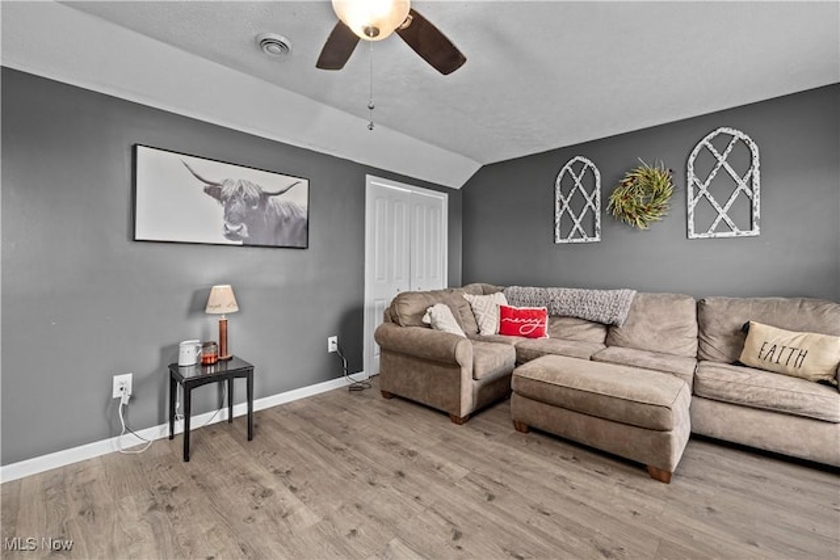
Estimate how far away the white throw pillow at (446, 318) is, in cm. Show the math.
Edges: (422, 320), (464, 332)
Actual size ≈ 37.1 cm
Size in pixels = √((464 - 422)² + (332 - 320)²) = 44 px
Focal length ≈ 350 px
Distance from the camera = focal length · actual size / size in pixels = 350 · 37.1 / 44 = 295.1 cm
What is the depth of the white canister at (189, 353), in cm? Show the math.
Edges: (189, 339), (189, 366)
Actual size ≈ 17.3 cm
Size in pixels = 366 - 339 = 27 px
Distance from the camera = focal length · actual size / size in pixels = 350 · 17.3 / 27 = 224.3 cm
